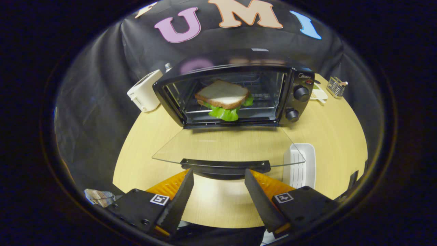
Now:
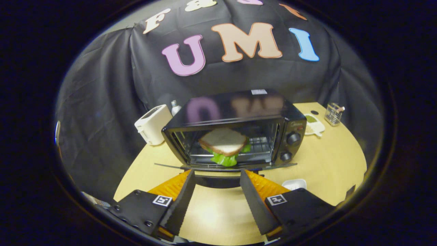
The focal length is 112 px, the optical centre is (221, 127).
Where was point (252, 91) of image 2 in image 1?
[253, 49]
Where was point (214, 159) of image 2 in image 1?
[213, 112]
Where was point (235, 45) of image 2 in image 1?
[233, 14]
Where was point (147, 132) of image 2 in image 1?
[141, 99]
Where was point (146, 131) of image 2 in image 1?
[139, 97]
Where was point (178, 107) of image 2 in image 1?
[172, 67]
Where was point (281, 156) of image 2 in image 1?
[286, 114]
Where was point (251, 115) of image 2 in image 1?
[253, 62]
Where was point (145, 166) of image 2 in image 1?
[140, 135]
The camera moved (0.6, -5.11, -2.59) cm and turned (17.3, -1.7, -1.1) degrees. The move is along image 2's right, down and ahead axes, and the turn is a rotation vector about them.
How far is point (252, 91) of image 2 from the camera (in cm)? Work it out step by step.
Match in image 1: (253, 49)
Lens distortion: too large to triangulate
Depth by eye ~ 36.6 cm
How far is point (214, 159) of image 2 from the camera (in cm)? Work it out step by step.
Match in image 1: (213, 112)
Lens distortion: too large to triangulate
Depth by eye ~ 26.7 cm
